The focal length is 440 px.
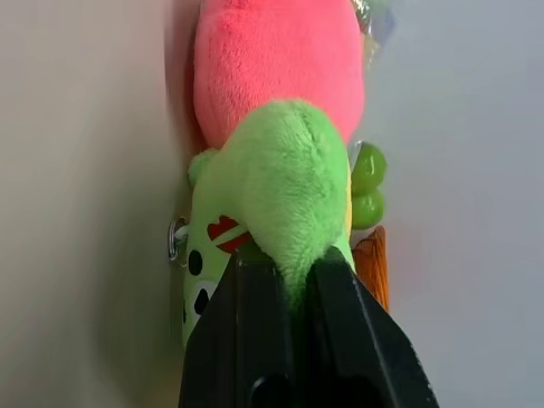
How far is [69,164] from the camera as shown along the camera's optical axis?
10.2cm

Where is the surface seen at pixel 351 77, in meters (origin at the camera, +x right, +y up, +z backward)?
(0.031, 0.049, -0.176)

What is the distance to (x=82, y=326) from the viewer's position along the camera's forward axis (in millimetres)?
101

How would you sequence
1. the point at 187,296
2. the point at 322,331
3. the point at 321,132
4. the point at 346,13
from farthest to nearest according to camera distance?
the point at 346,13
the point at 187,296
the point at 321,132
the point at 322,331

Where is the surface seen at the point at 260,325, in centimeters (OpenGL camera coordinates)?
(-0.2, -1.8, -6.6)

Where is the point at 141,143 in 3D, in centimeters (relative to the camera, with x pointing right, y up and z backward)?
(-4.1, 1.9, -13.7)

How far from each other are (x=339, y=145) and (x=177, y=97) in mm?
87

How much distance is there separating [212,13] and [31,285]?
10.6 cm

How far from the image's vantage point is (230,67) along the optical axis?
14.3cm

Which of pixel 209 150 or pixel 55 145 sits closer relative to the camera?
pixel 55 145

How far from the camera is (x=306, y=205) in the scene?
8.3 cm

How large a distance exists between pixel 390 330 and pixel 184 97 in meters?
0.128

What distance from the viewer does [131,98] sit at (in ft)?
0.434

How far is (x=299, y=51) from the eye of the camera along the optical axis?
0.513 ft

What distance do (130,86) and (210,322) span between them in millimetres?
90

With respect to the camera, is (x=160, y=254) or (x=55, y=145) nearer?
(x=55, y=145)

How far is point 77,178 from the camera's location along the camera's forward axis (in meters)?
0.104

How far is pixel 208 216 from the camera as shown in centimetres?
11.5

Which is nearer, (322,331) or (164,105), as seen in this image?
(322,331)

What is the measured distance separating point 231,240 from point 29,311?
46 millimetres

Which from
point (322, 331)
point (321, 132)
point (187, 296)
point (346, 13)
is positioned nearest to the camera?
point (322, 331)

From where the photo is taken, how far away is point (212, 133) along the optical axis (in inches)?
5.92

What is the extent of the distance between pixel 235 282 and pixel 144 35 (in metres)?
0.102
